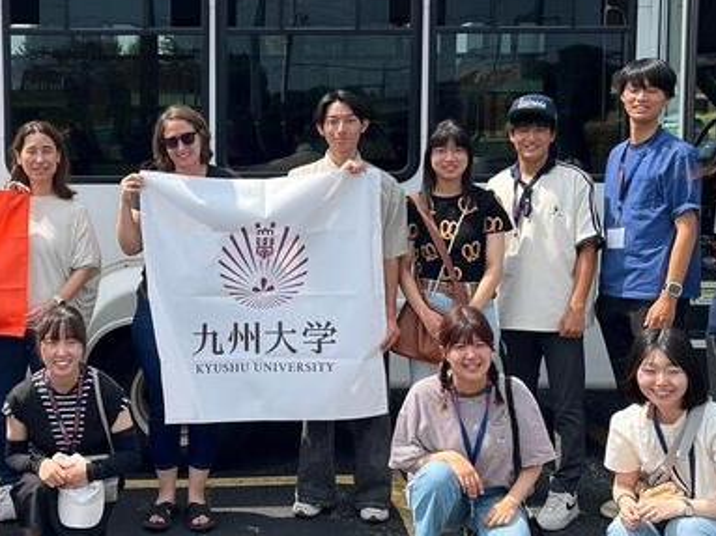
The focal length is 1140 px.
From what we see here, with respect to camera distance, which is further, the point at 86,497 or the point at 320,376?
the point at 320,376

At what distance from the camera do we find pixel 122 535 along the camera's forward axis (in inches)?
185

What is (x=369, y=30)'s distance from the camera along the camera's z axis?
542cm

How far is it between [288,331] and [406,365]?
104cm

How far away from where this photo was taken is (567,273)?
479 cm

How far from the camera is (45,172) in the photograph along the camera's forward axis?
4.69 m

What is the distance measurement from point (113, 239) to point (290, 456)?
1.49m

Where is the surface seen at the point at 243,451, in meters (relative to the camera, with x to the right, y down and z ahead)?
(-0.60, 0.96, 5.93)

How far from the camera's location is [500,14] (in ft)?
18.0

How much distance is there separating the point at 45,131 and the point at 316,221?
1.20m

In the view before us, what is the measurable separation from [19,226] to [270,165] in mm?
1265

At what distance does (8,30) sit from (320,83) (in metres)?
1.48

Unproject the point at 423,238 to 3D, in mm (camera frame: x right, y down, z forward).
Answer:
(271, -125, 4839)

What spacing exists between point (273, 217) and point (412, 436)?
3.87ft

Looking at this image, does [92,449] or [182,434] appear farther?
[182,434]

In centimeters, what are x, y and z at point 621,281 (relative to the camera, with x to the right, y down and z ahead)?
(108, 6, 483)

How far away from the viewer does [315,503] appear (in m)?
4.95

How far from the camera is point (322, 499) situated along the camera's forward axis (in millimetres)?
4967

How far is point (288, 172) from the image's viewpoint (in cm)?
537

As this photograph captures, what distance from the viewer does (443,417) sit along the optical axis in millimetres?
4180
